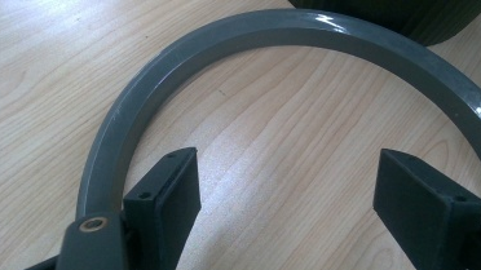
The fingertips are 5.0 cm off the table.
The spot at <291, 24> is 1.6 cm above the table.
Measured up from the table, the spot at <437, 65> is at 1.9 cm.
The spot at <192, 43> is 1.7 cm above the table.
